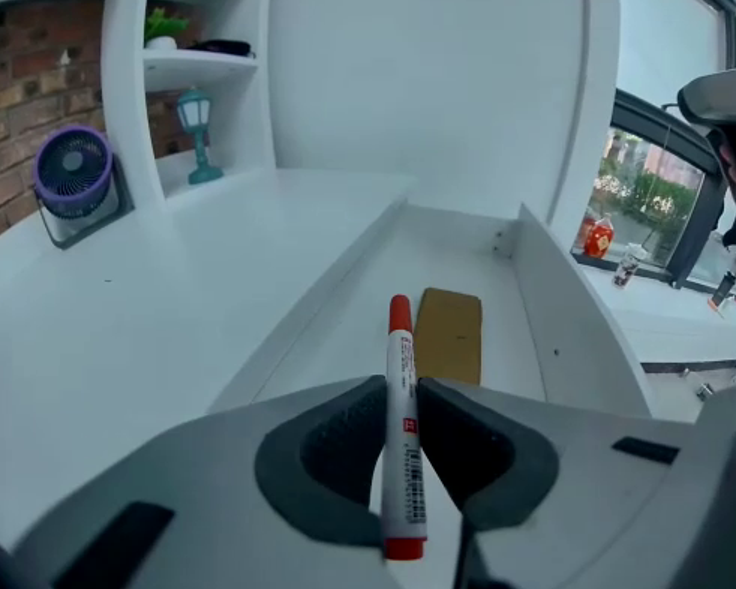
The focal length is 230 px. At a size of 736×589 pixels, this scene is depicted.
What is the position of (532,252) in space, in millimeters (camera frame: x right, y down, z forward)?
(249, -59, 285)

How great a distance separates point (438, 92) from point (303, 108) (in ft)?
1.199

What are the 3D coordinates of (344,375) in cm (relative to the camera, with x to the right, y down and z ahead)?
(-2.5, 8.3, 22.9)

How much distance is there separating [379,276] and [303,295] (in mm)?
227

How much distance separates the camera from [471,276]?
0.355m

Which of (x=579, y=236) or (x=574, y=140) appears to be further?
(x=579, y=236)

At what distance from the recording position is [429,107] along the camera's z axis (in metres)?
0.416

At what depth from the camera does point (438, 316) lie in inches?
10.35

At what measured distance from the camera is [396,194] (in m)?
0.306

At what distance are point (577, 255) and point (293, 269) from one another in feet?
3.695

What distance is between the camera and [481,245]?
0.402m

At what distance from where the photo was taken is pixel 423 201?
0.571 meters

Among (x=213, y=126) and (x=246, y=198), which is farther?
(x=213, y=126)

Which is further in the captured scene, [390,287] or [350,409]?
[390,287]

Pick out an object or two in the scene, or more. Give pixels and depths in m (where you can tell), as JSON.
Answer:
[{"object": "drawer", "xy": [564, 328], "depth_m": 0.179}, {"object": "fan", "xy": [74, 179]}, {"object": "marker", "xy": [403, 442], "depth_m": 0.088}, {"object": "small blue lantern", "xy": [197, 134]}, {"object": "brown case", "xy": [448, 334], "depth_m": 0.241}]

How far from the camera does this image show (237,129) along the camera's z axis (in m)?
0.432

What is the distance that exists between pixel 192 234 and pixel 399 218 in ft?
1.136

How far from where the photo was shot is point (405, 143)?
489mm
